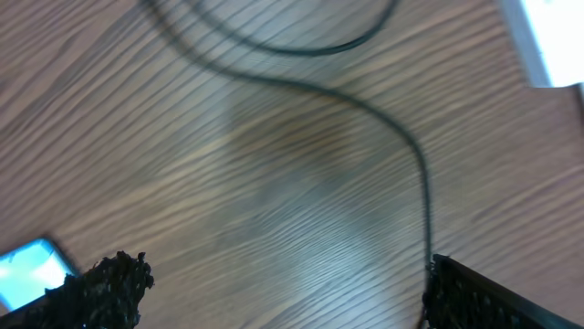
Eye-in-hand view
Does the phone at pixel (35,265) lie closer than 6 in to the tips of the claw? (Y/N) N.
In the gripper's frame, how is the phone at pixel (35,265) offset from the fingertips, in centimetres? Left 22 cm, down 12 cm and forward 12 cm.
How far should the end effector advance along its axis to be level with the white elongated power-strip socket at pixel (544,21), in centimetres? Roughly 15 cm.
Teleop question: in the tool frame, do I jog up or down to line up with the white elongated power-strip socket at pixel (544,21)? Up.
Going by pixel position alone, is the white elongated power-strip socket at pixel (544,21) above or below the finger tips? Above.
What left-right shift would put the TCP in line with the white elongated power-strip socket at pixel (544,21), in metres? Right 0.17 m.
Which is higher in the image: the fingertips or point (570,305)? The fingertips.
